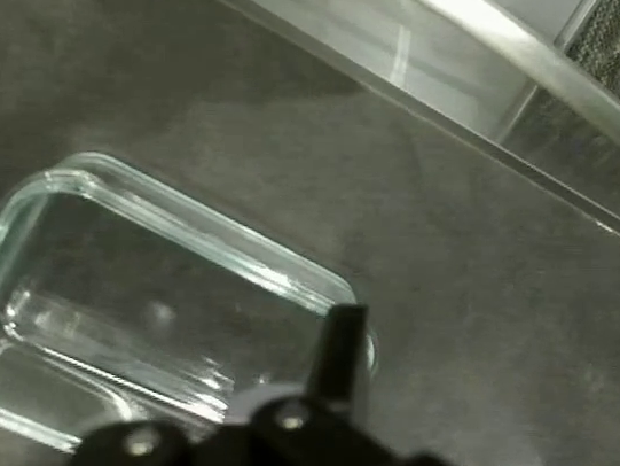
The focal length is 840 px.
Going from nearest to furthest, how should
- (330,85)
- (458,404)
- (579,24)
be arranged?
1. (330,85)
2. (458,404)
3. (579,24)

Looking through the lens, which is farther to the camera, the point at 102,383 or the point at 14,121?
the point at 102,383

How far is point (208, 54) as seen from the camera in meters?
0.395

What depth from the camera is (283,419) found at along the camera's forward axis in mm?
114

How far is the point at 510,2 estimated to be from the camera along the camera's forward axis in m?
1.262

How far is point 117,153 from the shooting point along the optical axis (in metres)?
0.413

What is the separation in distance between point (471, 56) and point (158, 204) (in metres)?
0.202

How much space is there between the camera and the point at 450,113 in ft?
1.347

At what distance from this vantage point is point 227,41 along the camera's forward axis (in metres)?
0.393

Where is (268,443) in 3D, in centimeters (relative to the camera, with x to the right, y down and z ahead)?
(-0.5, 2.7, 11.0)

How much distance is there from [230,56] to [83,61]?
0.210 feet

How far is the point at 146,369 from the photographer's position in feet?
1.493

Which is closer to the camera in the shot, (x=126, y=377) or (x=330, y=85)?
(x=330, y=85)

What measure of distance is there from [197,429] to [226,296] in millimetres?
81

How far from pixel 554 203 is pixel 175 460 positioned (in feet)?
1.152

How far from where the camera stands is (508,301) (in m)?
0.446

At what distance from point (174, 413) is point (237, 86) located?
180 mm

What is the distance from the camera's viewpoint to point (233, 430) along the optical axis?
11.9cm

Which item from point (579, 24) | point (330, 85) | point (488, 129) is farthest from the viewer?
point (579, 24)

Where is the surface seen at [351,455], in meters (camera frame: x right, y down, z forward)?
(0.005, 0.028, 0.105)

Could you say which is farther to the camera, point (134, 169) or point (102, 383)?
point (102, 383)

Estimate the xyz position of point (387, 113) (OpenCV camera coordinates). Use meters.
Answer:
(0.038, -0.058, 0.406)

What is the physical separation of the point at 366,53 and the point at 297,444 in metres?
0.343
